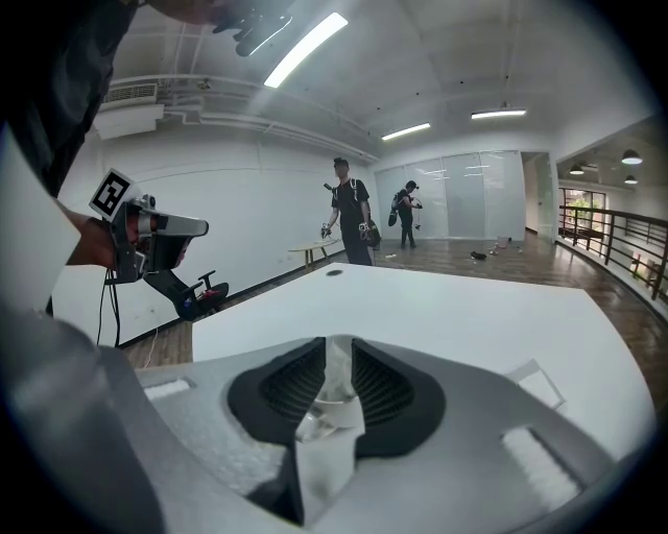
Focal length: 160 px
Depth estimate for point (211,181), please. (Unit: feet)

5.8 feet.

Tell me which of point (334,253) and point (251,291) sits nearer to the lens.

Point (251,291).

Compared with point (308,244), is point (283,173) farther from the camera? True or false?

True.

What depth does the camera see point (432,135) at, in feet?

10.2 feet.

Distance of point (415,152) from the lens, in feet?

11.7 feet.

